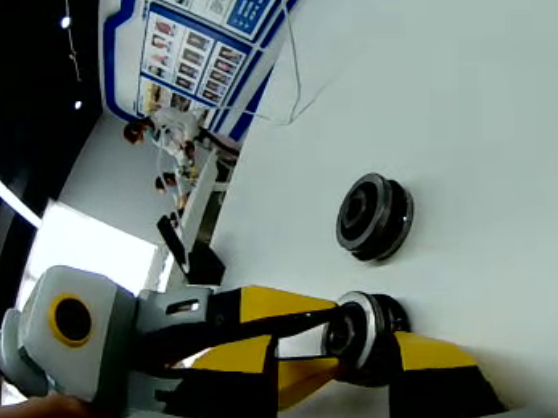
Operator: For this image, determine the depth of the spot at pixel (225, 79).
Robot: about 3.29 m
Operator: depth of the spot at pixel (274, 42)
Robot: about 2.72 m
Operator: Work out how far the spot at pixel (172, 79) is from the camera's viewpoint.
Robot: about 3.42 m
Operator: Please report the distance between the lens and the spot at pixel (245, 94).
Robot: about 3.43 m
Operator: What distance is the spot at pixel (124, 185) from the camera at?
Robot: about 4.20 m
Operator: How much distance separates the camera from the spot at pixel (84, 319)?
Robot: about 0.15 m
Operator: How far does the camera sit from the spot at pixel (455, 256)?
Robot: about 0.12 m
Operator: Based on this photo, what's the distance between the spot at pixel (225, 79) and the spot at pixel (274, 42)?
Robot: about 0.77 m
